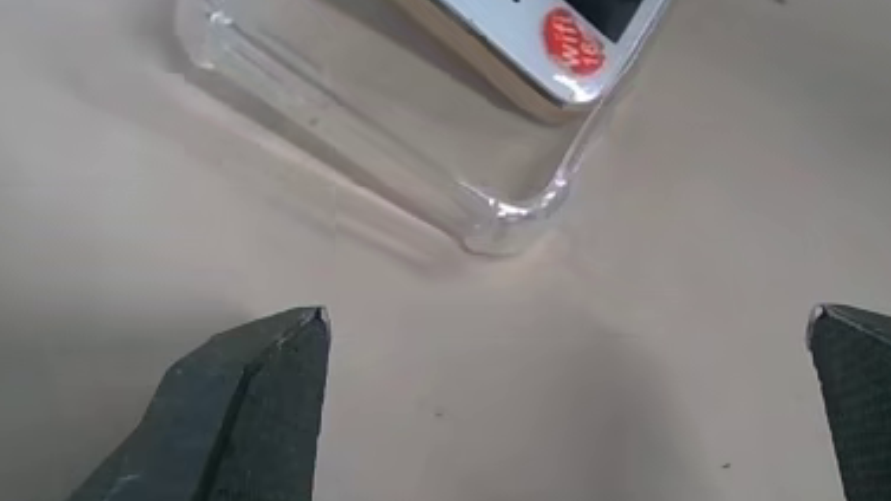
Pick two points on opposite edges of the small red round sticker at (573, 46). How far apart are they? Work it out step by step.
Real size ≈ 1.1 cm
Edges: (546, 21), (598, 69)
Apparent size = √((598 - 546)² + (69 - 21)²) = 71 px
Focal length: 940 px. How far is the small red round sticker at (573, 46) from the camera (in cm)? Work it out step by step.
Distance = focal length × real size / apparent size = 940 × 1.1 / 71 = 14.6 cm
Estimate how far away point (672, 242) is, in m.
0.140
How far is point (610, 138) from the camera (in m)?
0.146
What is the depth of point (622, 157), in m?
0.145
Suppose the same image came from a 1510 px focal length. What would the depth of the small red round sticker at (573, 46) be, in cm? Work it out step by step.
Distance = focal length × real size / apparent size = 1510 × 1.1 / 71 = 23.4 cm
